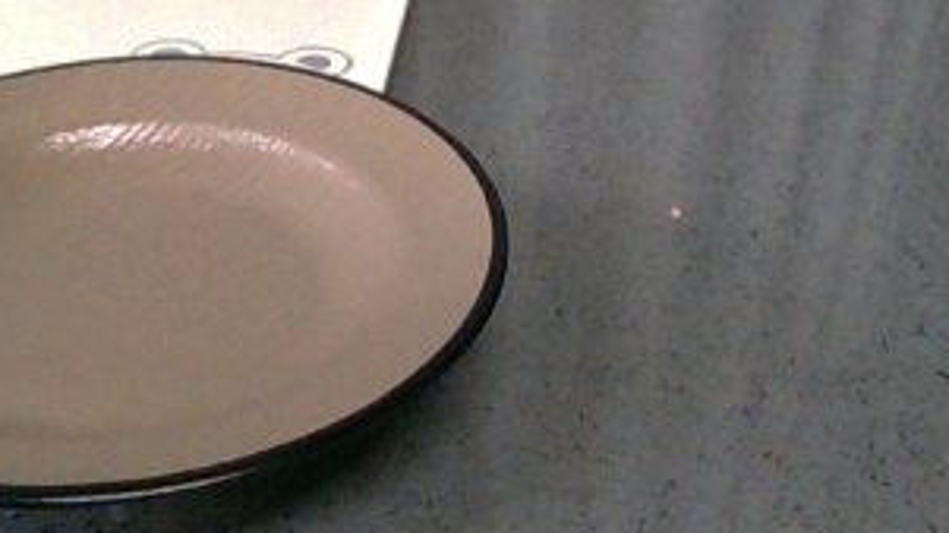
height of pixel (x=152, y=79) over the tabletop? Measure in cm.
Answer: 4.6 cm.
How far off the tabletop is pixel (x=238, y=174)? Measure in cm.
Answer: 2.6 cm.
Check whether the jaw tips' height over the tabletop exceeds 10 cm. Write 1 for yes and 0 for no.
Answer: 1.
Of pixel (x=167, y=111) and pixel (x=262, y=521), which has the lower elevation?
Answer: Pixel (x=262, y=521).
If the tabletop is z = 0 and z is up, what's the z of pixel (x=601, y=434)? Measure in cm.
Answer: 0.0 cm.
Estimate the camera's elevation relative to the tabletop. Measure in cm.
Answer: 23.4 cm.
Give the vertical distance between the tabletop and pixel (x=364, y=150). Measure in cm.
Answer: 4.2 cm.
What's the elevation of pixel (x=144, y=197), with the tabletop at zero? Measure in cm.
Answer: 2.1 cm.
